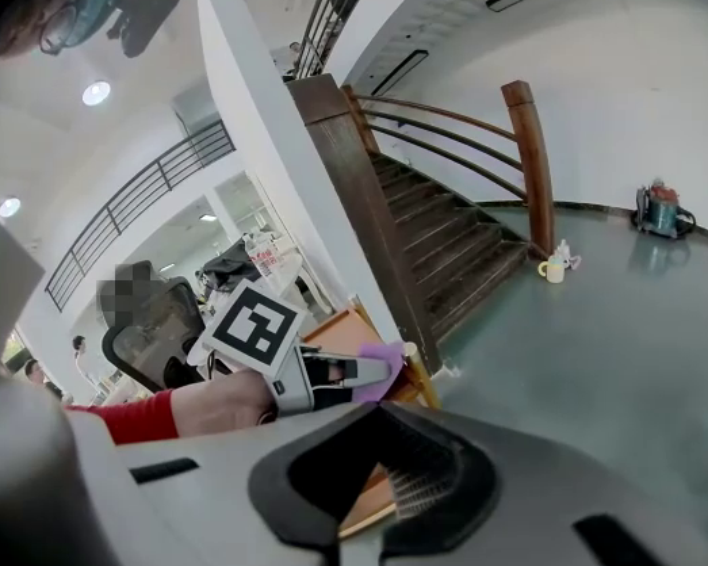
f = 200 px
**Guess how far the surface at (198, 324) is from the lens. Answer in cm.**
89.2 centimeters.

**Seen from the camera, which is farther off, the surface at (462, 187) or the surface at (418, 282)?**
The surface at (462, 187).

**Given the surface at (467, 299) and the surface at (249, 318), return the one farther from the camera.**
The surface at (467, 299).

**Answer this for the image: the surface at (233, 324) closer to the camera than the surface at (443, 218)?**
Yes.

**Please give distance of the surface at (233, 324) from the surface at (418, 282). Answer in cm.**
120.8 centimeters.

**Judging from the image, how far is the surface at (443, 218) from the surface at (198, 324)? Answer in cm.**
188.6 centimeters.

